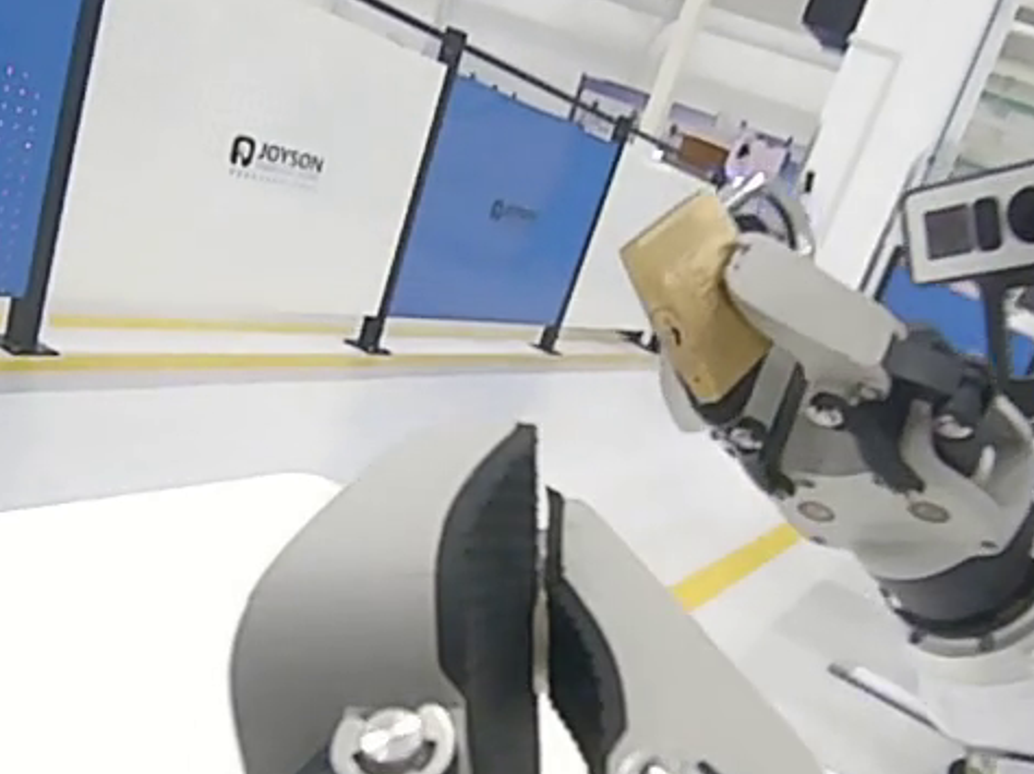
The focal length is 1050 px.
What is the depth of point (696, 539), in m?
3.110
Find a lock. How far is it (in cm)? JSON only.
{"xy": [688, 297], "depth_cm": 25.2}
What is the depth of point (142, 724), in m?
0.499
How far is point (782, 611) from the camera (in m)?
2.855
